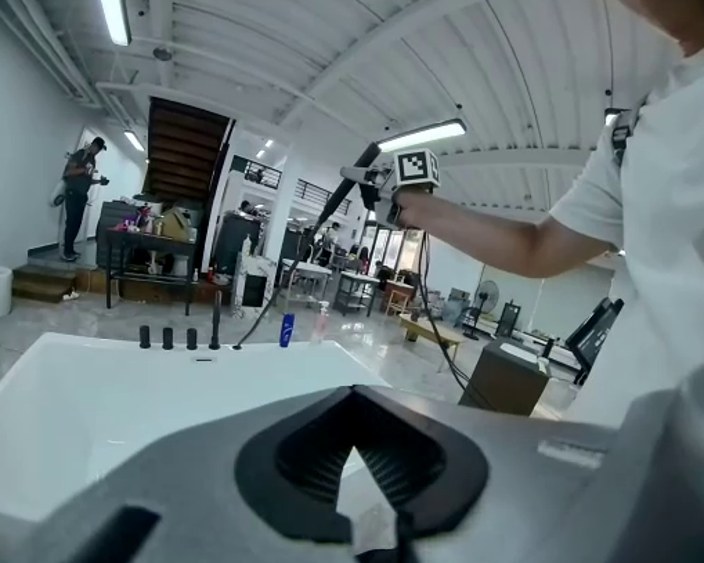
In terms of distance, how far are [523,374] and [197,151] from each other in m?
5.037

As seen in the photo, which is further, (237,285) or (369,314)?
(369,314)

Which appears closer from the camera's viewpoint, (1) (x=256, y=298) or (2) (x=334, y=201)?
(2) (x=334, y=201)

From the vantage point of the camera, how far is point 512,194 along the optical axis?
3022 millimetres

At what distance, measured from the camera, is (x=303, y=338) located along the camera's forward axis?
255.7 centimetres

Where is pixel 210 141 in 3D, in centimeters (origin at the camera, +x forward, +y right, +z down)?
(273.9, -235.4, -237.9)

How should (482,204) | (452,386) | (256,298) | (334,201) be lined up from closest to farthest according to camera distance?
1. (334,201)
2. (452,386)
3. (256,298)
4. (482,204)

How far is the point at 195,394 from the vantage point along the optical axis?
1.862 feet

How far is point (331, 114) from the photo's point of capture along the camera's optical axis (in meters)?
2.176

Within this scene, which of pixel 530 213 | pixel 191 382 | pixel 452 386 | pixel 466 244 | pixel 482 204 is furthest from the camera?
pixel 482 204

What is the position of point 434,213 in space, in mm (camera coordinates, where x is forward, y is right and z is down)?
(375, 157, -129)

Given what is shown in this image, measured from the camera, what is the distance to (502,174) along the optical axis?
260.2cm

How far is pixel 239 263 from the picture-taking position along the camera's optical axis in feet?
8.187

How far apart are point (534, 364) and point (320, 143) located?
13.236 feet

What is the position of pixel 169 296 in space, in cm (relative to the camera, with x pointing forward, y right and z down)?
(226.7, -245.2, 19.6)

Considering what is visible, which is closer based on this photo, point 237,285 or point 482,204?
point 237,285

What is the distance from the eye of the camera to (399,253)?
15.652ft

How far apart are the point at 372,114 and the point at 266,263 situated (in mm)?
2358

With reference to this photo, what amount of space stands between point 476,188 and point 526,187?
908 millimetres

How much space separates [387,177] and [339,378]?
33.88 inches

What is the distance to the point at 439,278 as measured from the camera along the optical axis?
15.612 ft

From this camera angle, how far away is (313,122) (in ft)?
8.679

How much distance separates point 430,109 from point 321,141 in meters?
1.955
